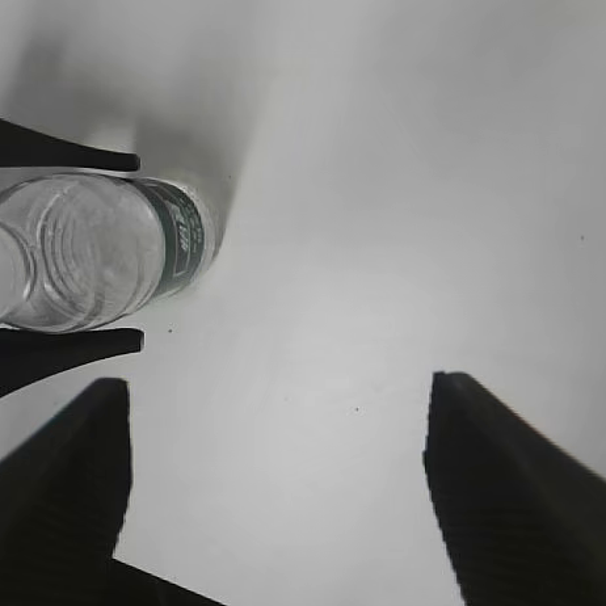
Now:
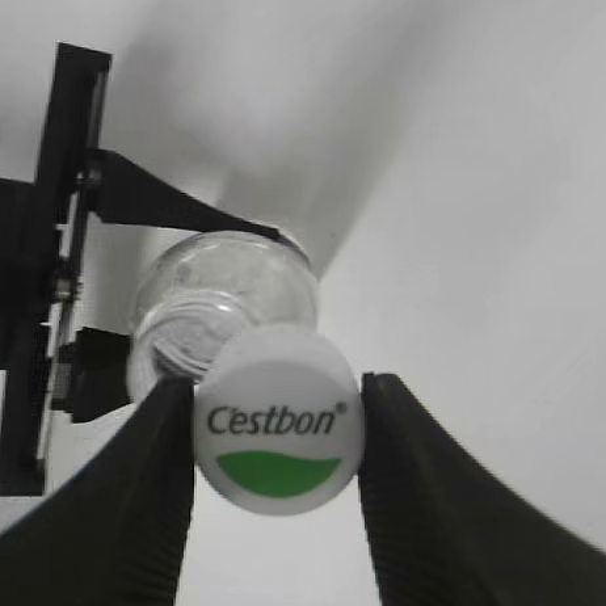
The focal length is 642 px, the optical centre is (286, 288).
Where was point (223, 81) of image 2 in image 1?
[103, 60]
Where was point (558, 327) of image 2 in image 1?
[458, 226]
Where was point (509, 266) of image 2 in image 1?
[397, 176]
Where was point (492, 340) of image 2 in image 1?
[397, 251]
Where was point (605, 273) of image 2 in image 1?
[493, 163]
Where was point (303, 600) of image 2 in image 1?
[275, 531]
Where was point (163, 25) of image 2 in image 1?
[44, 23]
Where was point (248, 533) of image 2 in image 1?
[212, 473]
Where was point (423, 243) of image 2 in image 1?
[310, 170]
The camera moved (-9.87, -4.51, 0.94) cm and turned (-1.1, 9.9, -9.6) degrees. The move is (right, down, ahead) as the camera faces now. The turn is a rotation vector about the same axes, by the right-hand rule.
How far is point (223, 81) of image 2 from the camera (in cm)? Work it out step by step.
In image 1: (103, 60)
Lens distortion: small
Without the rotation = (103, 60) rotated by (1.1, -9.9, 9.6) degrees = (20, -8)
Parallax in x = 20 - 223 = -203 px
Pixels from centre = 20 - 286 = -266 px
Depth = (focal length * move right - pixels from centre * move ahead) / parallax = (642 * (-9.87) - (-266) * 0.94) / (-203) = (-6336.54 - (-250.04)) / (-203) = -6086.5 / (-203) = 30.0 cm
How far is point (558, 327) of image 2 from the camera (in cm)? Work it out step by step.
In image 1: (458, 226)
Lens distortion: small
Without the rotation = (458, 226) rotated by (1.1, -9.9, 9.6) degrees = (353, 235)
Parallax in x = 353 - 558 = -205 px
Pixels from centre = 353 - 286 = 67 px
Depth = (focal length * move right - pixels from centre * move ahead) / parallax = (642 * (-9.87) - 67 * 0.94) / (-205) = (-6336.54 - 62.98) / (-205) = -6399.52 / (-205) = 31.2 cm
